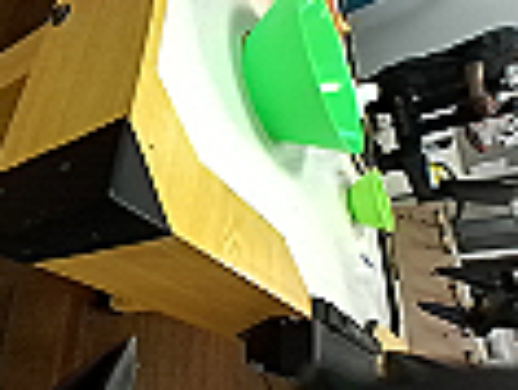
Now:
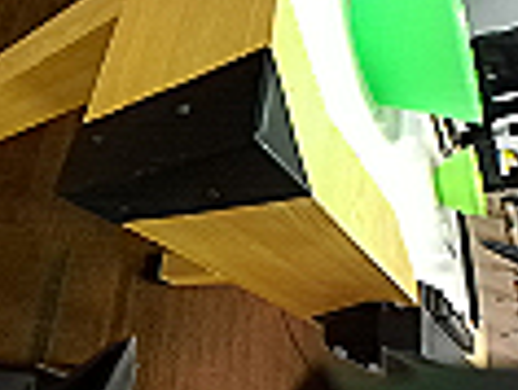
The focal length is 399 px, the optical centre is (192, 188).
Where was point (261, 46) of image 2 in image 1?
[121, 116]
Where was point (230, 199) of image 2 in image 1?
[112, 239]
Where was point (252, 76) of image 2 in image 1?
[113, 142]
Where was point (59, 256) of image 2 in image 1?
[4, 292]
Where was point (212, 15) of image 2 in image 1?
[96, 83]
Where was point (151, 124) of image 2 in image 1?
[41, 179]
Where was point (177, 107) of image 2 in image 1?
[61, 164]
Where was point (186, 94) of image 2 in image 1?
[70, 152]
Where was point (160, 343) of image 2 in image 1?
hidden
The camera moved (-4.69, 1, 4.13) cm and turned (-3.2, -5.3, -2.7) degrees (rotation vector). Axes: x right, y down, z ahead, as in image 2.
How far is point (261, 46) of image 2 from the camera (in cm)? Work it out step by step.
Match in image 1: (121, 116)
Lens distortion: small
With the camera's turn undone = (121, 116) rotated by (3.2, 5.3, 2.7) degrees = (162, 91)
Disparity in x = 162 - 261 = -99 px
Pixels from centre = 162 - 192 = -30 px
Depth = (focal length * move right - pixels from centre * move ahead) / disparity = (399 * (-4.69) - (-30) * 4.13) / (-99) = (-1871.31 - (-123.9)) / (-99) = -1747.41 / (-99) = 17.7 cm
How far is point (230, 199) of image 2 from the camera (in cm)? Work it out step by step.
Match in image 1: (112, 239)
Lens distortion: small
With the camera's turn undone = (112, 239) rotated by (3.2, 5.3, 2.7) degrees = (148, 213)
Disparity in x = 148 - 230 = -82 px
Pixels from centre = 148 - 192 = -44 px
Depth = (focal length * move right - pixels from centre * move ahead) / disparity = (399 * (-4.69) - (-44) * 4.13) / (-82) = (-1871.31 - (-181.72)) / (-82) = -1689.59 / (-82) = 20.6 cm
